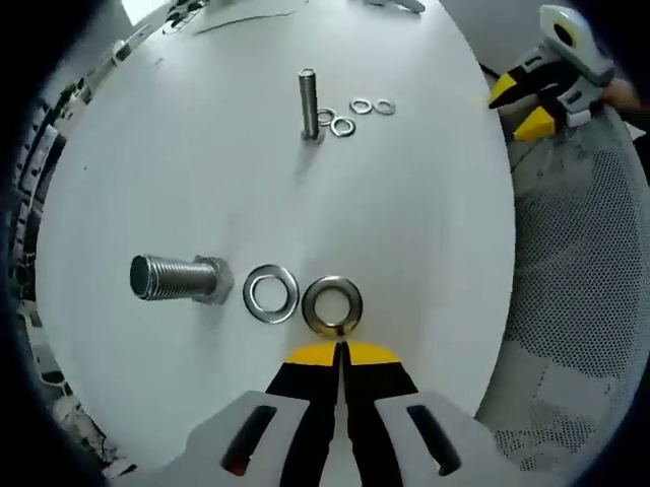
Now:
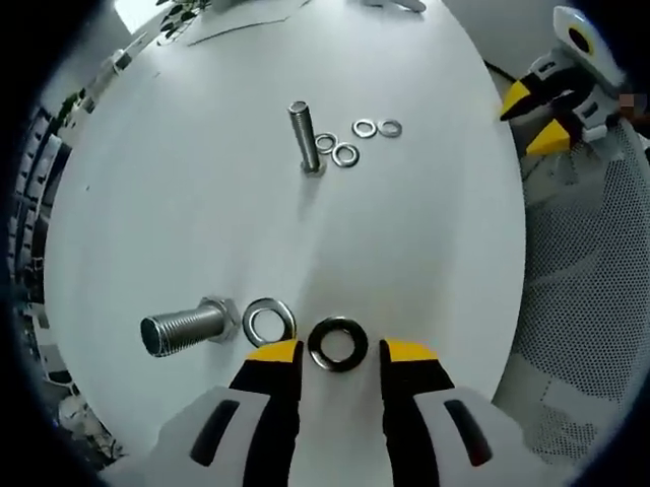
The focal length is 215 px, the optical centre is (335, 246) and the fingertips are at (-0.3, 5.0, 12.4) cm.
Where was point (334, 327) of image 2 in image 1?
[328, 286]
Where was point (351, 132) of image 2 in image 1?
[349, 108]
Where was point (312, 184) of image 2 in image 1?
[310, 151]
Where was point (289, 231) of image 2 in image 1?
[288, 194]
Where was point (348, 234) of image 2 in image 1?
[344, 198]
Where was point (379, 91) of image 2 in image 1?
[376, 76]
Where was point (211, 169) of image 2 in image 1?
[213, 139]
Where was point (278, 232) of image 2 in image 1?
[277, 195]
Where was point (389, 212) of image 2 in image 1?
[383, 179]
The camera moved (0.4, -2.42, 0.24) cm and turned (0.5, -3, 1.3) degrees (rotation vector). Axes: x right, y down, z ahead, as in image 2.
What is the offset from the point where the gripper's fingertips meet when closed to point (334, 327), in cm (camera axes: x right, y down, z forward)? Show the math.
Match in image 1: (328, 286)
Lens distortion: small
With the camera's turn undone = (328, 286) rotated by (-0.5, 3, -1.3) degrees = (340, 288)
Parallax in y = 288 - 327 = -39 px
Pixels from centre = 288 - 246 = 42 px
Depth = (focal length · move down - pixels from centre · move ahead) / parallax = (215 · (-2.42) - 42 · 0.24) / (-39) = (-520.3 - 10.08) / (-39) = -530.38 / (-39) = 13.6 cm
Right of the camera ≈ -0.1 cm
Down from the camera ≈ 5.3 cm
Offset = (right, down, depth) - fingertips = (-0.1, 5.3, 13.6) - (-0.3, 5.0, 12.4) = (0.2, 0.3, 1.2) cm
Would the fingertips close on that exact spot? maybe
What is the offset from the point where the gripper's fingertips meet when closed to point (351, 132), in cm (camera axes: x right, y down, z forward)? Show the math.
Match in image 1: (349, 108)
Lens distortion: too large to triangulate
Depth ≈ 14.8 cm
Right of the camera ≈ 1.2 cm
Down from the camera ≈ -8.8 cm
Offset = (right, down, depth) - fingertips = (1.2, -8.8, 14.8) - (-0.3, 5.0, 12.4) = (1.5, -13.8, 2.4) cm
Would the fingertips close on that exact spot? no
